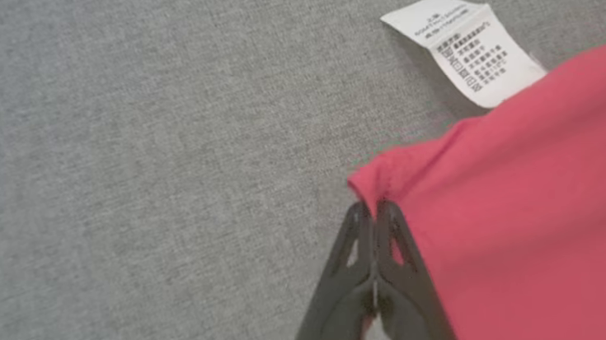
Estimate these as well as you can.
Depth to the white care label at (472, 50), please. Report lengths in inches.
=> about 5.7 in
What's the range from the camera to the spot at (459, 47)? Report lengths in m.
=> about 0.144 m
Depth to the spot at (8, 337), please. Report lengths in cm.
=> about 14.0 cm
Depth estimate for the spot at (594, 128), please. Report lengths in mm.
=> about 141 mm
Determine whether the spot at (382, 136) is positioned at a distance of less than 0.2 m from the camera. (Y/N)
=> Y
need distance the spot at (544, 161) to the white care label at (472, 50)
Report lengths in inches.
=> about 2.0 in
